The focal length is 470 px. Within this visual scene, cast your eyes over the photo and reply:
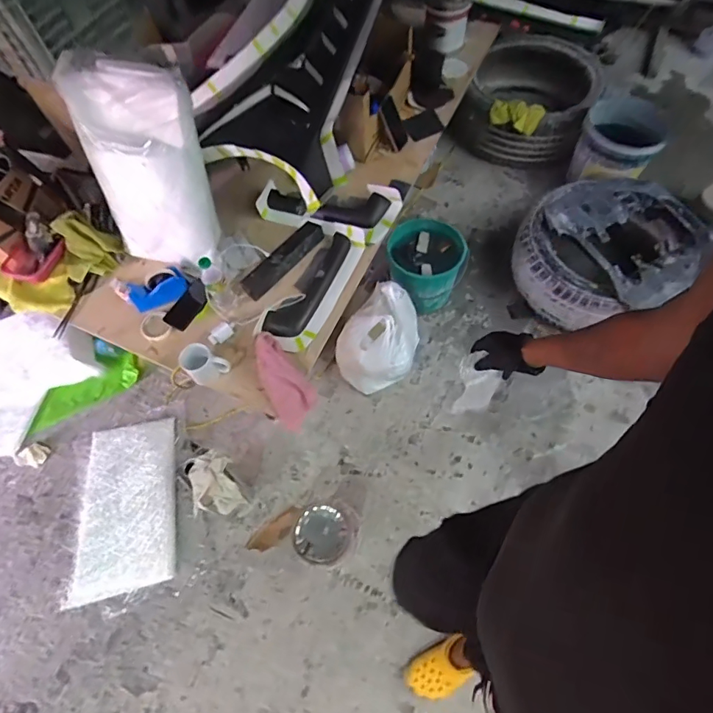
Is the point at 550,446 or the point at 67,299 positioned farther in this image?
the point at 550,446

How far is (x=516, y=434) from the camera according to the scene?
1.57 m

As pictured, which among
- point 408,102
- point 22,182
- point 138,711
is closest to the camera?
point 138,711

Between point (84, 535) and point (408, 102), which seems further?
point (408, 102)

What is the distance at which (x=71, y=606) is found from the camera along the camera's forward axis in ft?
4.50

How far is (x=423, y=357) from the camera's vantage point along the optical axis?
1.72 meters

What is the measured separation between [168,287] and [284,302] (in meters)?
0.34

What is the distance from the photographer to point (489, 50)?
243.2 cm

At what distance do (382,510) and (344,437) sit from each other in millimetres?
273

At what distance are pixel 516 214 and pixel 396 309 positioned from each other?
3.540 ft

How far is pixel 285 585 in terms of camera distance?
1402 mm

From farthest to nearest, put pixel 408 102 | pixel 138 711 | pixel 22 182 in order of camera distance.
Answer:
pixel 408 102, pixel 22 182, pixel 138 711

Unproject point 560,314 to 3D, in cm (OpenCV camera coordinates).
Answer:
(73.4, -15.1, 168.3)

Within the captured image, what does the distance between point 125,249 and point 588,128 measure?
1942 mm

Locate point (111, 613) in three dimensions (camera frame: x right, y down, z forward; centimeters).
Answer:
(-70.4, 73.9, 135.1)

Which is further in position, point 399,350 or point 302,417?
point 399,350

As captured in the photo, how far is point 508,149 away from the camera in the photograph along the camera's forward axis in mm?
2136

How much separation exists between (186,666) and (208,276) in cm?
106.8

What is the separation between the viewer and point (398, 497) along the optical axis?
1.50 m

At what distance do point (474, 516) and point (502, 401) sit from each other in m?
0.97

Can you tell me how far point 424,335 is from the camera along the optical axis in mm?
1772

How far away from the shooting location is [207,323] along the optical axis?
1.37 metres

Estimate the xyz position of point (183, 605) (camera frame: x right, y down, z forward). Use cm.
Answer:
(-50.1, 72.1, 136.0)
